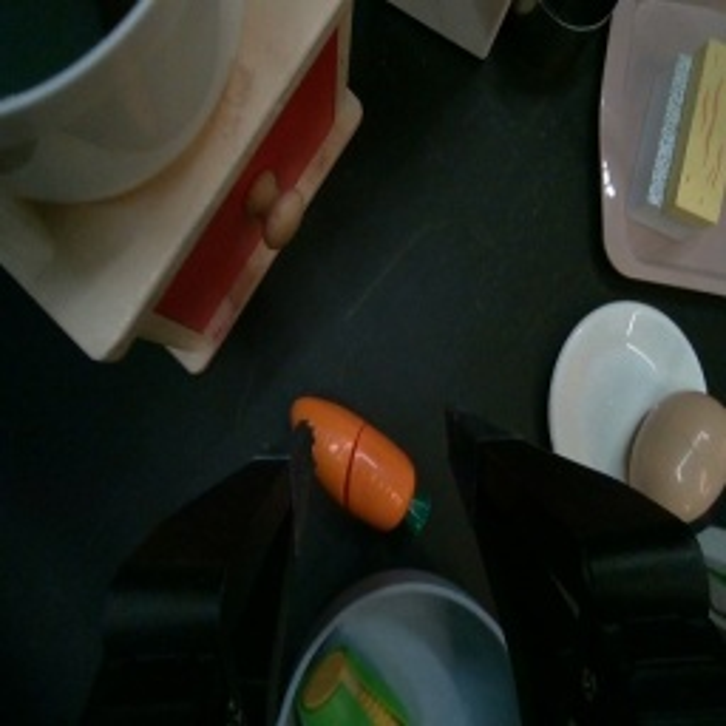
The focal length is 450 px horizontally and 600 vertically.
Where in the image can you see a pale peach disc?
[684, 455]

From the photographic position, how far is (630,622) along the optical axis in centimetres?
7.2

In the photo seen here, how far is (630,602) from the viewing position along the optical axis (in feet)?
0.235

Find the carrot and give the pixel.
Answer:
(355,458)

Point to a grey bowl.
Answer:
(429, 659)

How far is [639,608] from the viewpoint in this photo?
0.236 ft

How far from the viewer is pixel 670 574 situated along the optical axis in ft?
0.237

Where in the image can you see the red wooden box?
[205, 216]

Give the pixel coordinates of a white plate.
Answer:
[611, 370]

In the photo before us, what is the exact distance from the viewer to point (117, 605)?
0.230 ft

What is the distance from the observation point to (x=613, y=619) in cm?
7.2

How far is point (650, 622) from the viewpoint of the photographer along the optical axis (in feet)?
0.236

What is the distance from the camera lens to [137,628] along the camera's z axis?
0.069 metres
